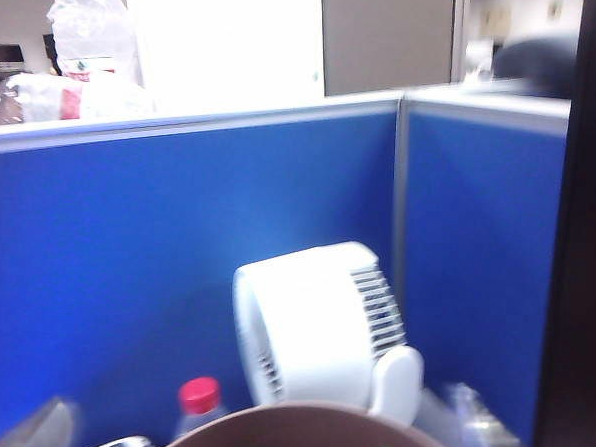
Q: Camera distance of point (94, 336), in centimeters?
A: About 56.8 cm.
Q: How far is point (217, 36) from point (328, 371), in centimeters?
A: I get 159.3 cm.
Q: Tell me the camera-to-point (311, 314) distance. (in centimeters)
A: I'd say 45.7 cm.
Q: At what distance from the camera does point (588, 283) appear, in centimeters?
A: Maybe 25.5 cm.
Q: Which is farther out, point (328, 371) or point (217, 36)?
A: That's point (217, 36).
